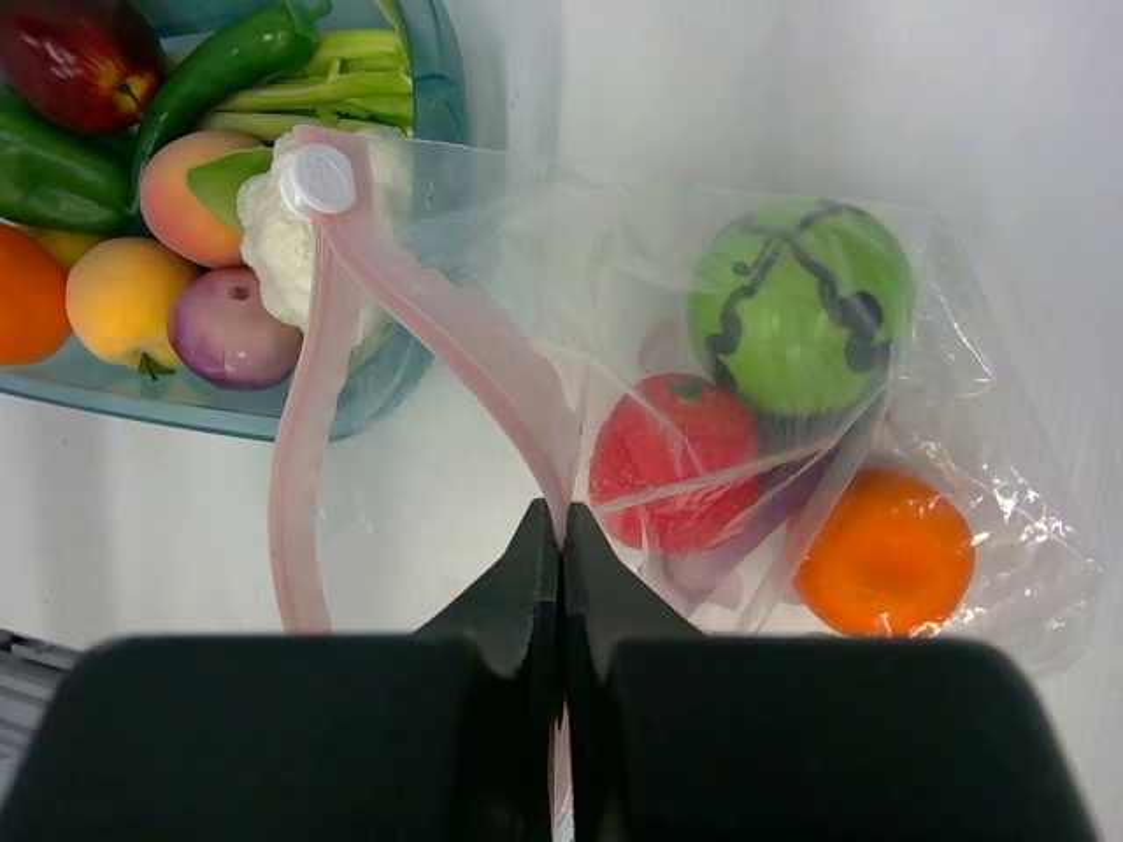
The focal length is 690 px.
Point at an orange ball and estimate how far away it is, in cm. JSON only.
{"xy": [886, 570], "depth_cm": 27.9}
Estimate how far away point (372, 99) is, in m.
0.374
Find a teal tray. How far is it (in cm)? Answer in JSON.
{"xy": [72, 378], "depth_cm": 41.3}
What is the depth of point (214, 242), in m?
0.383
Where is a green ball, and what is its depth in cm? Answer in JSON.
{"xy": [801, 293], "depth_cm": 26.5}
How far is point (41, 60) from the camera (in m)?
0.348
